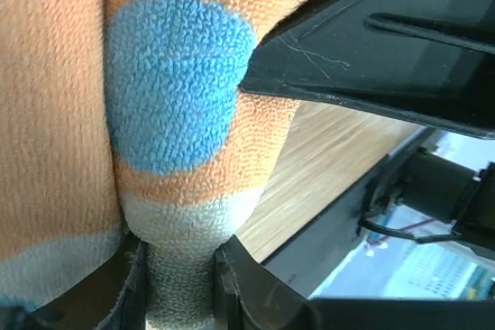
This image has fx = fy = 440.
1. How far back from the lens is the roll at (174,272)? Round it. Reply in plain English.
Depth: 13 cm.
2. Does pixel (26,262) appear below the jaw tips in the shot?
Yes.
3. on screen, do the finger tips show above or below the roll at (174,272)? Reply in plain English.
The finger tips appear above the roll at (174,272) in the picture.
